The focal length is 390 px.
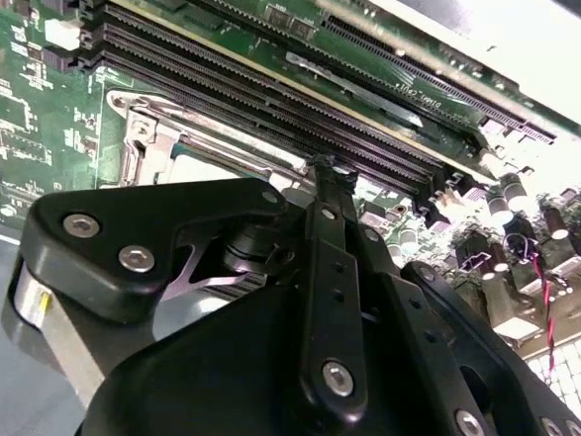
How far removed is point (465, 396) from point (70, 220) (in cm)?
7.9

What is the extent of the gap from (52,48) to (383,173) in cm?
12.3

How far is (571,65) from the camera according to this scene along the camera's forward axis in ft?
0.184

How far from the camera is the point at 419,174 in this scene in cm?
15.5

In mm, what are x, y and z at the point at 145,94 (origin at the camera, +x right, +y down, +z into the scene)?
(-55, -47, 150)

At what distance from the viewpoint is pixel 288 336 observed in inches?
2.97

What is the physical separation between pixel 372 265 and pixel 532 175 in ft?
0.302

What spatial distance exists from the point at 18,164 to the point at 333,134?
153 millimetres

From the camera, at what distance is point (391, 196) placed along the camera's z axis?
0.561 ft

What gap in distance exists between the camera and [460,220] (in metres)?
0.175

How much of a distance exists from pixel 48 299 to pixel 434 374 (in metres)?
0.072

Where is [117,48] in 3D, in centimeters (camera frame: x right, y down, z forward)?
(-6.1, -6.0, 13.7)

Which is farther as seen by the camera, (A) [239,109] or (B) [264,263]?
(A) [239,109]

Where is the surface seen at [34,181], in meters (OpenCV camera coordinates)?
(-0.128, -0.018, 0.196)

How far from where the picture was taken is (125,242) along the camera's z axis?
74mm

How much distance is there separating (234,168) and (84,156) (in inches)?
2.84

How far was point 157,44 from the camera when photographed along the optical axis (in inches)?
5.19

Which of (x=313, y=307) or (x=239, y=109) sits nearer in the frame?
(x=313, y=307)

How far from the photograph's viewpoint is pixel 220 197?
101 mm

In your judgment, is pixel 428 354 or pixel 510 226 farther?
pixel 510 226

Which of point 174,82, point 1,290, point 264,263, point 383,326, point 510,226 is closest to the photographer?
point 383,326

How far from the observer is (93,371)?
0.065 m

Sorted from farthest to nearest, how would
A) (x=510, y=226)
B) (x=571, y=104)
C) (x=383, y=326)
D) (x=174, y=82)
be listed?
1. (x=510, y=226)
2. (x=174, y=82)
3. (x=383, y=326)
4. (x=571, y=104)
